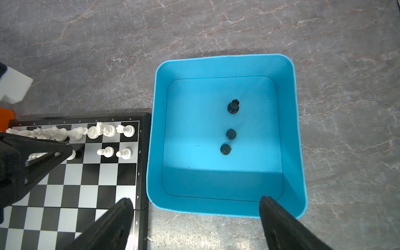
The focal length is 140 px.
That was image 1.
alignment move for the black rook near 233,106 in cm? right: 5.9 cm, up: 1.5 cm
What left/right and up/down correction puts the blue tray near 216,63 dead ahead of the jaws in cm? right: 3.2 cm, up: 7.0 cm
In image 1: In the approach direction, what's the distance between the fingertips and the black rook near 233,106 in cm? ~13.3 cm
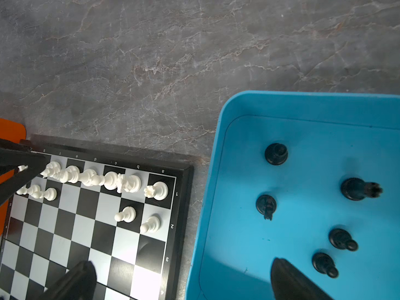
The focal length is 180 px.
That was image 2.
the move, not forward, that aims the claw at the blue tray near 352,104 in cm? right: 11.9 cm, up: 6.4 cm
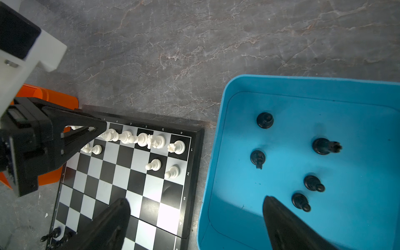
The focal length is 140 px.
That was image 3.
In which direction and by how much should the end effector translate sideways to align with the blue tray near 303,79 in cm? right: 10.0 cm
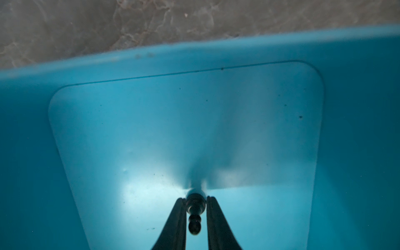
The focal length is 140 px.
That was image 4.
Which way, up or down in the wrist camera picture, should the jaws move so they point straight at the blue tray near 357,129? up
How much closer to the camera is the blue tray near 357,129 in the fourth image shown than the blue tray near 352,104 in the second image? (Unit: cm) 5.7 cm
